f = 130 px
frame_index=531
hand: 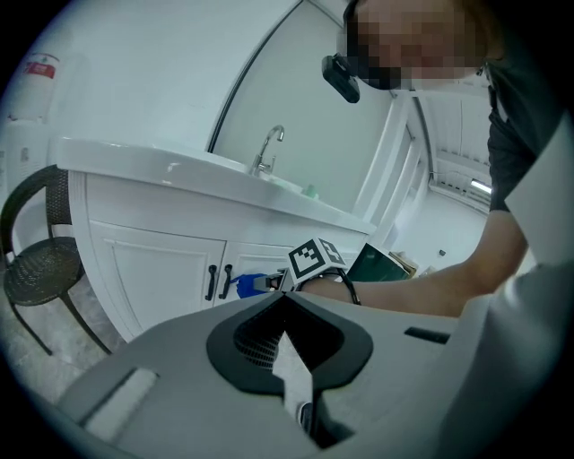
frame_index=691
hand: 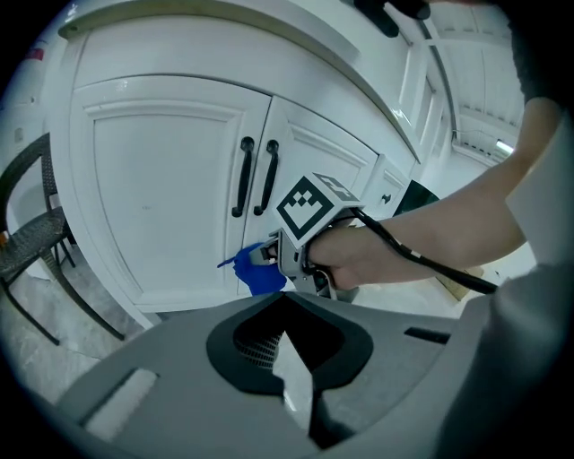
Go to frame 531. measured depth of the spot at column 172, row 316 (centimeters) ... 28.5
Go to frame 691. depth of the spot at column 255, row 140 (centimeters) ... 17.1
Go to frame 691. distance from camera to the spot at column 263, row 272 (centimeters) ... 23.5
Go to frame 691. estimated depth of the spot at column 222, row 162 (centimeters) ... 17.0
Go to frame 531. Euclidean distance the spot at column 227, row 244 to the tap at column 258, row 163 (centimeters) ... 50.0
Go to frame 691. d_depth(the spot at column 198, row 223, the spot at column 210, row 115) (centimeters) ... 7.3
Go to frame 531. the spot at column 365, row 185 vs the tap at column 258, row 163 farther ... spot at column 365, row 185
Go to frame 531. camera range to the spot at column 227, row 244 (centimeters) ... 28.5
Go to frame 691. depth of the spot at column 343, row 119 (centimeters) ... 20.2
